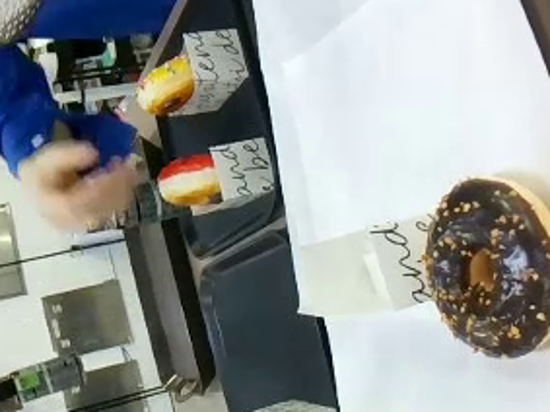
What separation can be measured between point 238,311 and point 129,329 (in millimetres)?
2353

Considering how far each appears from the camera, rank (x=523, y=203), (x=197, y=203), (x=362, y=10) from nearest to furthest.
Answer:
(x=523, y=203) → (x=362, y=10) → (x=197, y=203)

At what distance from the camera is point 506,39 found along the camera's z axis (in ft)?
1.147

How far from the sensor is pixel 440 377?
1.427ft

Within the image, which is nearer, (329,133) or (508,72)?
(508,72)

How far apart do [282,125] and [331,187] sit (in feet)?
0.276

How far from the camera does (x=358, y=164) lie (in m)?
0.483

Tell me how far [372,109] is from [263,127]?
0.596 ft

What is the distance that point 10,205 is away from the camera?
2.982 metres

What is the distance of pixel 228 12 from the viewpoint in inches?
25.85

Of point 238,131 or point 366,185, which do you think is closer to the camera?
point 366,185

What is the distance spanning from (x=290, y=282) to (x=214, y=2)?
28.3 centimetres

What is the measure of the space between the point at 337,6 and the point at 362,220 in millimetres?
152

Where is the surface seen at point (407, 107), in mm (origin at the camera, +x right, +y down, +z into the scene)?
(82, -62, 436)

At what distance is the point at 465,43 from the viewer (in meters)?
0.380

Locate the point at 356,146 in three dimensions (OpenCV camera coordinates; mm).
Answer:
(56, -41, 483)

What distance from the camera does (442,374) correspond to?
1.418ft

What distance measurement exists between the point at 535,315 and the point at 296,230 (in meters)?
0.242

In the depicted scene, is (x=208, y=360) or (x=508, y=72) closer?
(x=508, y=72)

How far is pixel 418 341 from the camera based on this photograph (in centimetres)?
44.9

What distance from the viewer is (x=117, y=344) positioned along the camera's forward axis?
2.971 meters

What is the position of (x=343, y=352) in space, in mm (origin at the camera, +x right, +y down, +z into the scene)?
(52, 110, 528)

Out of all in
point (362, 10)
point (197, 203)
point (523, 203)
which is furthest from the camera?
point (197, 203)
